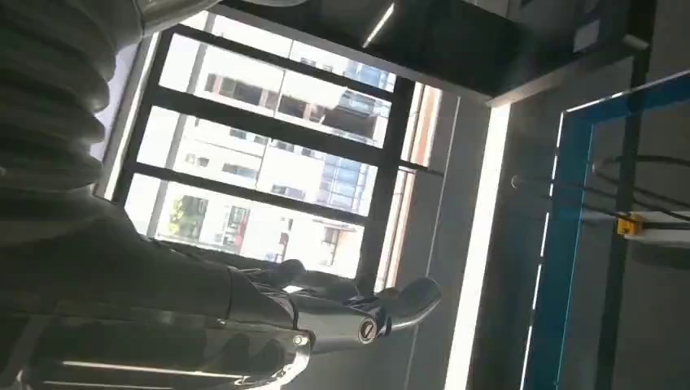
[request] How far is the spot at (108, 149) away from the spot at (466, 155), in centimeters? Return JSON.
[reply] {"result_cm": 253}
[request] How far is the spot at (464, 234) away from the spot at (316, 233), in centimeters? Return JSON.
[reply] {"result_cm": 113}
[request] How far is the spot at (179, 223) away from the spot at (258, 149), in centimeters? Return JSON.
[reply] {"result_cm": 79}
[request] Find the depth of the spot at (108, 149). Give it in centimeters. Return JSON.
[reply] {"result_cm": 230}
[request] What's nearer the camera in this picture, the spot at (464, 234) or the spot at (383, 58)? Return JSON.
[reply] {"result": "spot at (383, 58)"}
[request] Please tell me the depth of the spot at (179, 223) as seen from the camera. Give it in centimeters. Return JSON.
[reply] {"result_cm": 257}
